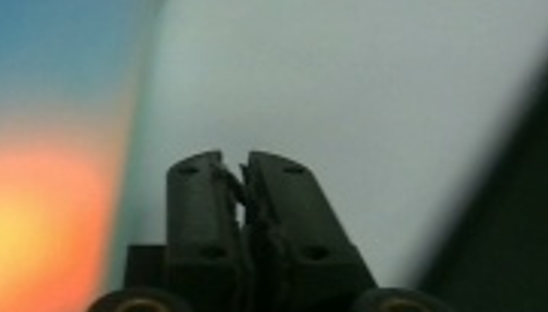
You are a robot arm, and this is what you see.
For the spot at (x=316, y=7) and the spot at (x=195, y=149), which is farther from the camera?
the spot at (x=316, y=7)

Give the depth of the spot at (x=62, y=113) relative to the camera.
13.8 cm

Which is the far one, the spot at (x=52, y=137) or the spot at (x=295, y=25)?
the spot at (x=295, y=25)

